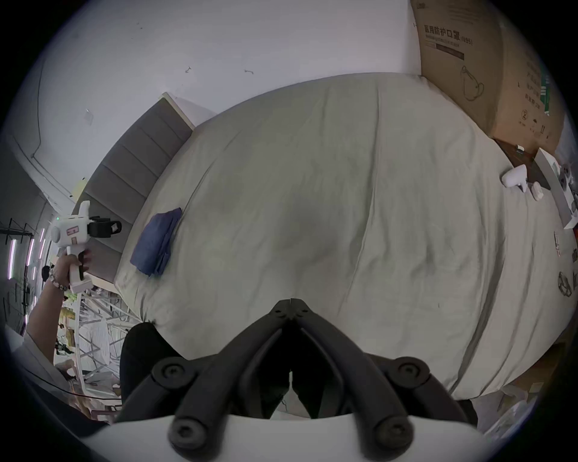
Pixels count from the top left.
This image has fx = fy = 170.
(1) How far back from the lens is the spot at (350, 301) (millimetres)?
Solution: It's about 210 millimetres away.
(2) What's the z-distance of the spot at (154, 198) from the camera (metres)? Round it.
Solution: I'd say 0.65 metres.
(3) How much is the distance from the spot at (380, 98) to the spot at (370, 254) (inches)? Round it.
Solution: The distance is about 21 inches.
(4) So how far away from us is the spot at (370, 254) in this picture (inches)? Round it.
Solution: It's about 9 inches away.
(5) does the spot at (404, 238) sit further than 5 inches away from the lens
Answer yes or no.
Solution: Yes
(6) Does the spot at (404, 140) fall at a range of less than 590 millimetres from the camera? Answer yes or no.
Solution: Yes
